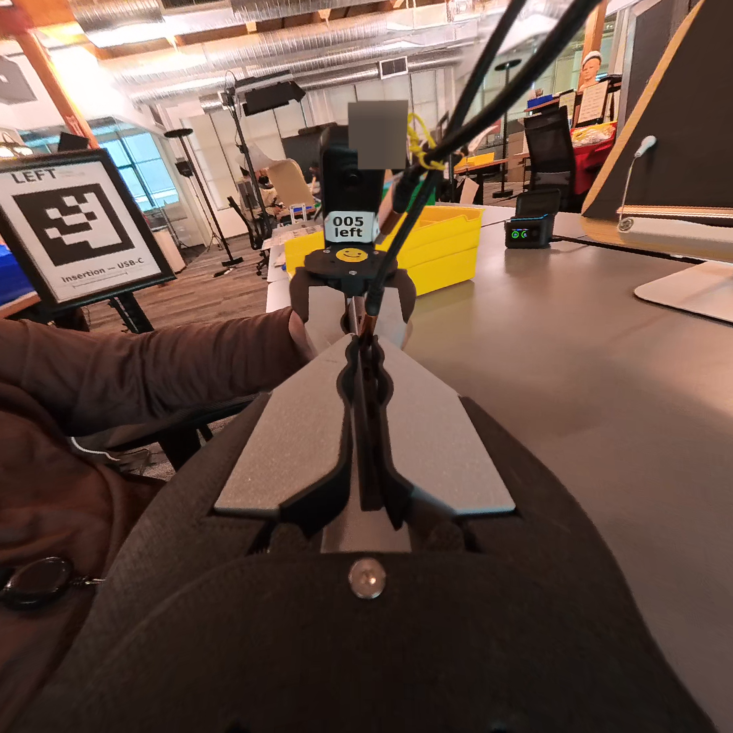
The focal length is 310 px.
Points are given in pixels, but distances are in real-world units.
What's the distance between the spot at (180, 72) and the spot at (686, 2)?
Around 636.4 cm.
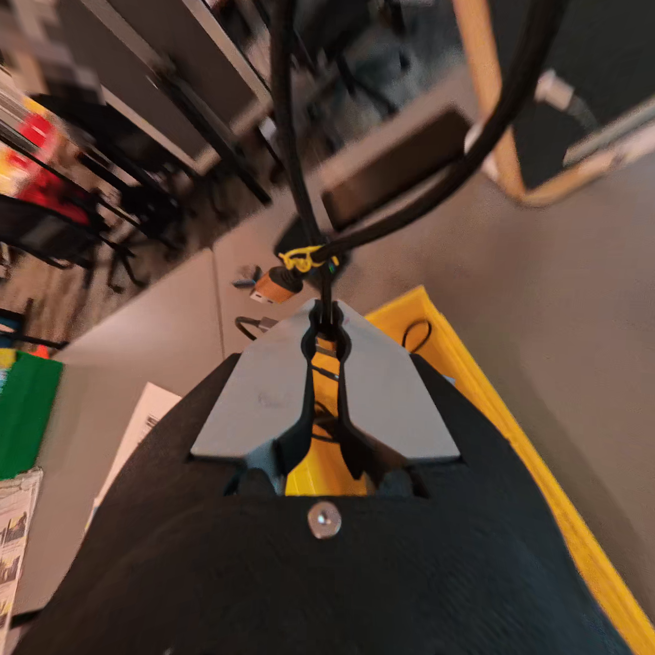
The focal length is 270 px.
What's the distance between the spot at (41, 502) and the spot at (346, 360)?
Around 88.9 cm.
